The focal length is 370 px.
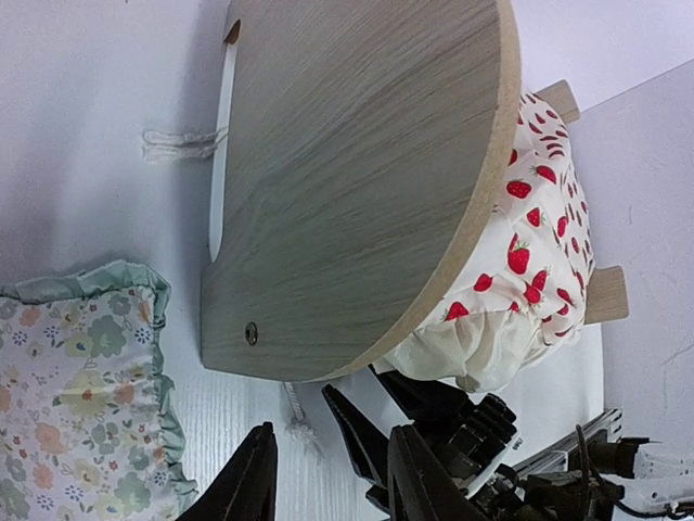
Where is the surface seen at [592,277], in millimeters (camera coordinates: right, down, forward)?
(361, 32, 434)

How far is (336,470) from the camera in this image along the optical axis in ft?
0.956

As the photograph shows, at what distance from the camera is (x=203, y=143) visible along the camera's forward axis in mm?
298

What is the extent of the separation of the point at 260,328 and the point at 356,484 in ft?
0.723

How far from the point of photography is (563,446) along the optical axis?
0.493 meters

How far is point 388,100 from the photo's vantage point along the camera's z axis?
115mm

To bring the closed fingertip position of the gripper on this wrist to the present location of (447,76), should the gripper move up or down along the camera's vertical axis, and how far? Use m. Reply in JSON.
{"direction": "up", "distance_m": 0.104}

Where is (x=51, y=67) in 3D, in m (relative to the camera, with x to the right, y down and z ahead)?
(-0.256, -0.168, 0.234)

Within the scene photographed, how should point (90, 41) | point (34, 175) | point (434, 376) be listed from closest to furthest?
point (434, 376) → point (34, 175) → point (90, 41)

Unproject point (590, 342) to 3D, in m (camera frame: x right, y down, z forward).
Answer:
(0.517, 0.179, 0.615)

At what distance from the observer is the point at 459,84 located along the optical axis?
0.092 m

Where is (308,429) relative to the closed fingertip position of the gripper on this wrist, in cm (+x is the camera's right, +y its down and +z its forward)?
(-2.3, 9.5, 19.5)

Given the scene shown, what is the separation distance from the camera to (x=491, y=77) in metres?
0.084

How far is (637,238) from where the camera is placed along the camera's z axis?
2.149ft

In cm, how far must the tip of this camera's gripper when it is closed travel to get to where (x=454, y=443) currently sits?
8.3

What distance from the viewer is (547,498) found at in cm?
21.1

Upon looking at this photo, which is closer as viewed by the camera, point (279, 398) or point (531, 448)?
point (279, 398)

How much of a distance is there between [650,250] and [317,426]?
81.1 centimetres

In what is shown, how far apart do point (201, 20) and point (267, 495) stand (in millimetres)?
420

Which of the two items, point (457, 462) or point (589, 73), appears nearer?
point (457, 462)

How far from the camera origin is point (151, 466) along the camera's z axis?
17.6 cm

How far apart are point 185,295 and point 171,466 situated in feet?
0.414

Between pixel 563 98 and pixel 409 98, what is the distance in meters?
0.551

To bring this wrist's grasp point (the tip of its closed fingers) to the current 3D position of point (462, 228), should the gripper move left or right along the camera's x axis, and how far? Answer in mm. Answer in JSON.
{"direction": "right", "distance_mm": 33}

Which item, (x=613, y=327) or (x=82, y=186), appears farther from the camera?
(x=613, y=327)

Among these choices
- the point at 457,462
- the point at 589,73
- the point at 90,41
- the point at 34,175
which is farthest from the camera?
the point at 589,73

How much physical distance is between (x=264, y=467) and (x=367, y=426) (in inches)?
6.00
